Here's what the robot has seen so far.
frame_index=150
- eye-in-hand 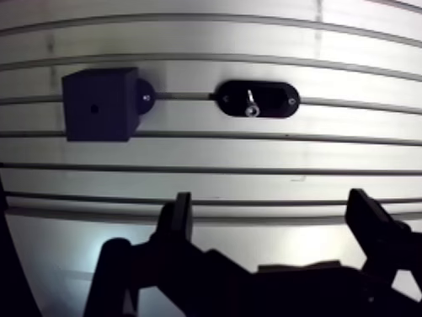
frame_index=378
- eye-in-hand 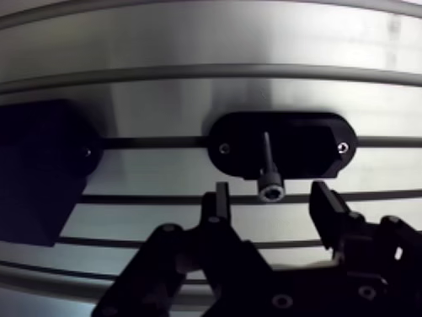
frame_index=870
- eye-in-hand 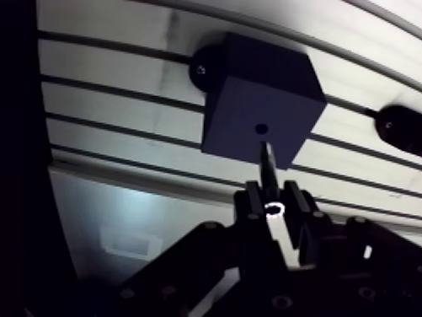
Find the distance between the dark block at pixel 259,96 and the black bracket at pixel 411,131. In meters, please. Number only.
0.187
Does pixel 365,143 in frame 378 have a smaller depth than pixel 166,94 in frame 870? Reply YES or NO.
YES.
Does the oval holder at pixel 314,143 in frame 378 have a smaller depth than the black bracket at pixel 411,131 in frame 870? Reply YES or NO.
YES.
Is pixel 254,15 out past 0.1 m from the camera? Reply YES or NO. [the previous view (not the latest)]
YES.
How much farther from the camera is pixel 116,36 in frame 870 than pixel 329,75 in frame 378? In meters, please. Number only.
0.055
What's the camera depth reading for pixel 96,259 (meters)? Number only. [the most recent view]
0.550
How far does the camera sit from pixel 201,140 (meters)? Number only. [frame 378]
0.229
